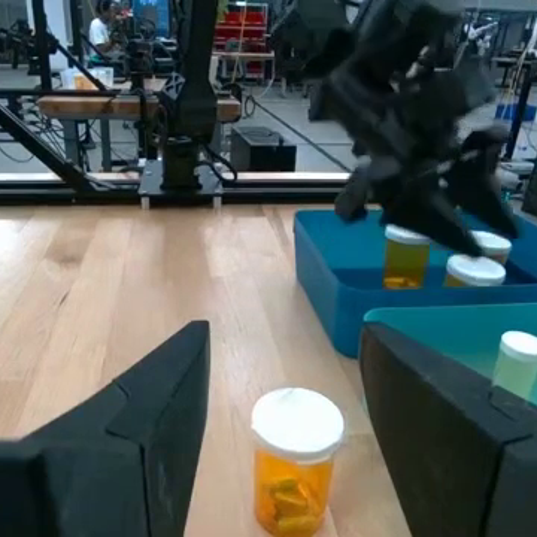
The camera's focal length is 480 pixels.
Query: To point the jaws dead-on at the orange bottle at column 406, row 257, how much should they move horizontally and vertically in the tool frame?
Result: Move the gripper 0.148 m to the right and 0.093 m down.
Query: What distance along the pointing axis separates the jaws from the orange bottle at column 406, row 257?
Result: 0.332 m from the fingertips.
